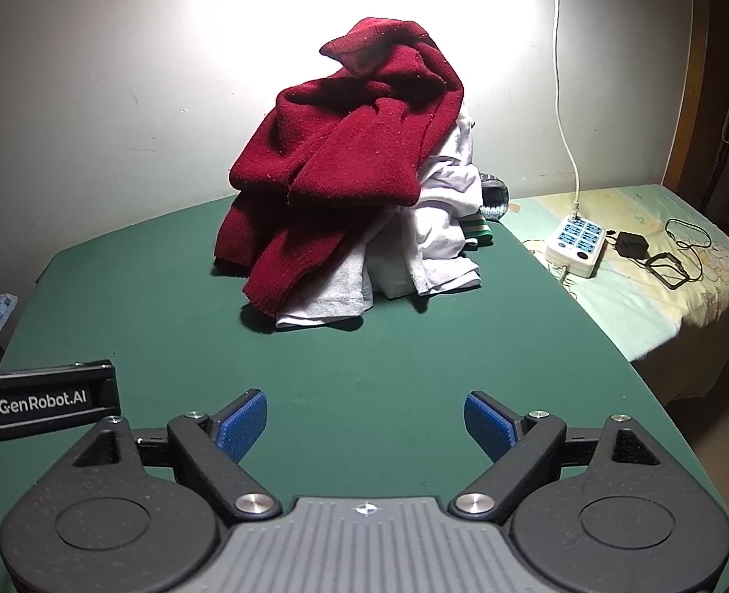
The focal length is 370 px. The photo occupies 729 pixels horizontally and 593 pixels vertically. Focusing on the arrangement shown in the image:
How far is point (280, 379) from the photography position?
33.1cm

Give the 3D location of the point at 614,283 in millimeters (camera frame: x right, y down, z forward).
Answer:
(462, -26, 578)

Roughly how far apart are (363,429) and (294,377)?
0.273 feet

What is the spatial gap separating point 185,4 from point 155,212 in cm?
37.5

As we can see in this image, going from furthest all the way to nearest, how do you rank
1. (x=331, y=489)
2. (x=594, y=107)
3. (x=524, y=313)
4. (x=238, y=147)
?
(x=594, y=107) → (x=238, y=147) → (x=524, y=313) → (x=331, y=489)

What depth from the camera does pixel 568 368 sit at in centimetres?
31.2

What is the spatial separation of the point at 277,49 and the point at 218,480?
24.27 inches

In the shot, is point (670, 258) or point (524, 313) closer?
point (524, 313)

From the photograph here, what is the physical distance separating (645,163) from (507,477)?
1282 mm

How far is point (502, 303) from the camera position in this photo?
0.383 meters

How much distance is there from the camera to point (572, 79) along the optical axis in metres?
0.651

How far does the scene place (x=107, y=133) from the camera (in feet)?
1.549

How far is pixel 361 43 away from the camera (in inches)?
14.28

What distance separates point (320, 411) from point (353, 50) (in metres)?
0.387

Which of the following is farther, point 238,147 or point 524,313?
point 238,147

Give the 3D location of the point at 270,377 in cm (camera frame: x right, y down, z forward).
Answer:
(-8.8, 7.5, 33.5)

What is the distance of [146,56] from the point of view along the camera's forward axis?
41.9cm

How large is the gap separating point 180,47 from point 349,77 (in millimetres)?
297

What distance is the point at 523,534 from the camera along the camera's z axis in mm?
46

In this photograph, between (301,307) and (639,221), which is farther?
(639,221)

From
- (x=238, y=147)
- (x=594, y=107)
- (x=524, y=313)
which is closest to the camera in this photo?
(x=524, y=313)

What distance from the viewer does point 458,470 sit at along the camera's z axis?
25.6 cm

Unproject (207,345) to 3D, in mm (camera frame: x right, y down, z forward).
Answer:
(-165, 52, 366)
